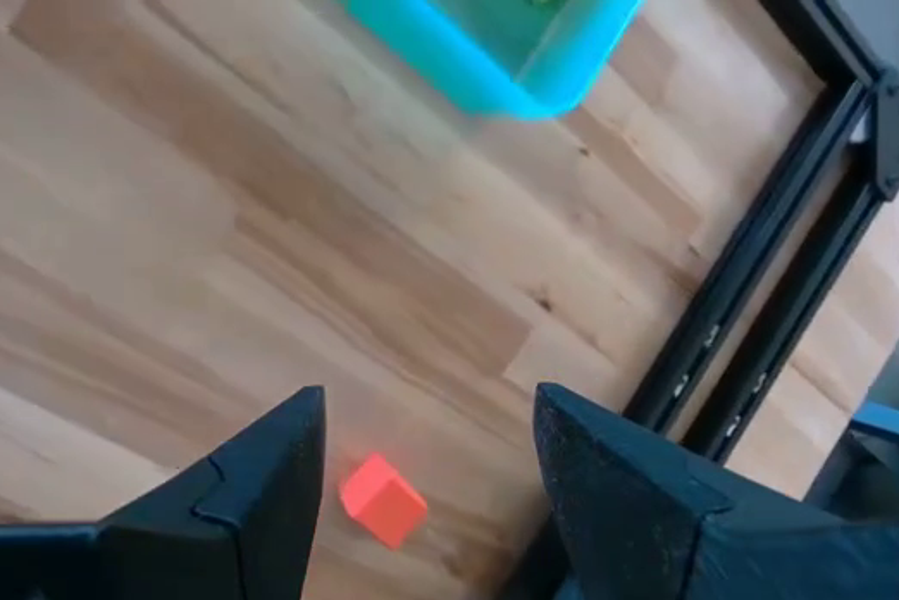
> Can you confirm the jaws are lined up with the teal bin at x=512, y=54 to within 4.1 cm? (Y/N)
N
> Tell the distance of the fingers tips to the red-orange block.
19.2 cm
> Along the direction of approach, how far does the teal bin lie ahead of the tips?
23.2 cm
